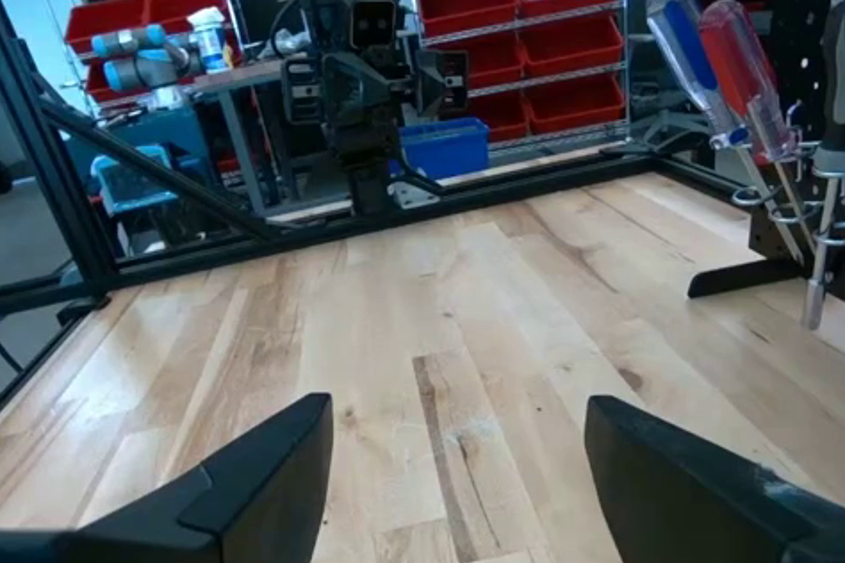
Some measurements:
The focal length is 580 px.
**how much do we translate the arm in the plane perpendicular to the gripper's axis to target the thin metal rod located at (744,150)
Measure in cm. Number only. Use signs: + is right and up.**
+20.1, +2.6

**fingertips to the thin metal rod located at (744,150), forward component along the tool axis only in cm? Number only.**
27.9

